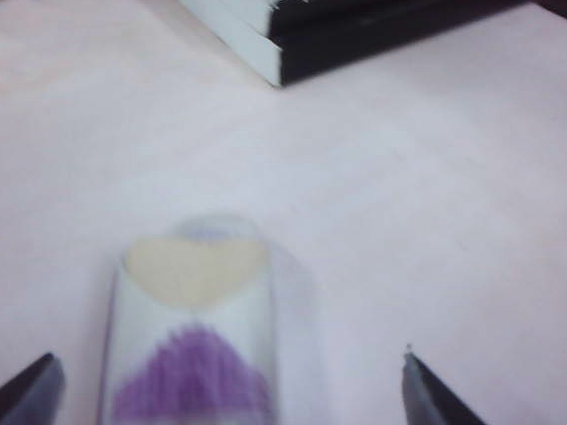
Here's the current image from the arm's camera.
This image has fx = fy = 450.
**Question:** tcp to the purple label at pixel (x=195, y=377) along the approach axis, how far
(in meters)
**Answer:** 0.020 m

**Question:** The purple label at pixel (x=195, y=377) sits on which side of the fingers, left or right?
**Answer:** left

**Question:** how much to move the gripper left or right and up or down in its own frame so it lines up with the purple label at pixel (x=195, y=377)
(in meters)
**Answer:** left by 0.012 m / down by 0.028 m

